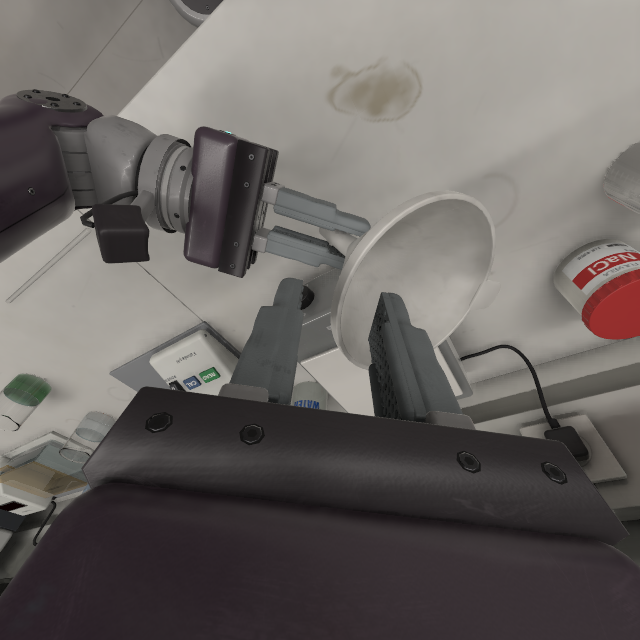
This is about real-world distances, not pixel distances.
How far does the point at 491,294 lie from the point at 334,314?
0.126 meters

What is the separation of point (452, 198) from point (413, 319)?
3.80 inches

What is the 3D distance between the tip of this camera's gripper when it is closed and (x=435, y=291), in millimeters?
104

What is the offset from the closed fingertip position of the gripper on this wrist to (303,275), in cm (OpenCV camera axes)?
(-3.3, -6.1, 30.1)

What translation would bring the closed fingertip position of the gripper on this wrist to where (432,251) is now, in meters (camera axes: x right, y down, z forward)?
(0.069, -0.042, 0.059)

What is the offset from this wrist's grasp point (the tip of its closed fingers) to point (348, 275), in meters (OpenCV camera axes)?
(0.005, -0.017, -0.005)

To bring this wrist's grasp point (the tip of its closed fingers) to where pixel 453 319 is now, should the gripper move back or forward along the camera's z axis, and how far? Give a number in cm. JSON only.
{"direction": "forward", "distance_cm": 6.7}

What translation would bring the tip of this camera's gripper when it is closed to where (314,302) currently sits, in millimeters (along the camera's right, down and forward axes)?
(-16, -18, 257)

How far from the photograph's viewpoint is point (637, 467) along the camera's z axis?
366 mm

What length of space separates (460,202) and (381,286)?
0.083m

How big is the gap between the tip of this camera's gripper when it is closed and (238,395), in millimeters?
84

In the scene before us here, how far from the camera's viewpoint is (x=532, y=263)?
0.421 meters

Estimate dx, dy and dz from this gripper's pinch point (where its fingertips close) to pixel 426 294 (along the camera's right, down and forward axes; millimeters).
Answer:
(69, -14, 72)

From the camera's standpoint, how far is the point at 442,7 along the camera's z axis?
267mm

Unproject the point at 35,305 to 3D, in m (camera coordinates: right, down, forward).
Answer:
(-0.485, -0.025, 0.524)

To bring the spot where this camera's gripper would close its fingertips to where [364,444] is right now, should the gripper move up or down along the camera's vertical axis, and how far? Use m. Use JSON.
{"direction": "down", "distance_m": 0.030}

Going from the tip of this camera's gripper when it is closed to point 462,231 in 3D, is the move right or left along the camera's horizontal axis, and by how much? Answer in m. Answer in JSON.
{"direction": "right", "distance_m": 0.079}

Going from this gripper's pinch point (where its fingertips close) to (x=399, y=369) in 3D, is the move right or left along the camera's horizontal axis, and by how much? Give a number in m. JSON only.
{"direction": "right", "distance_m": 0.017}

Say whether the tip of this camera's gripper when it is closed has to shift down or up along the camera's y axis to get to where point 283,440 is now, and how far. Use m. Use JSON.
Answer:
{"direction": "down", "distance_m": 0.028}

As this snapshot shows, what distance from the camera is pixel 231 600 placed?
0.126 ft
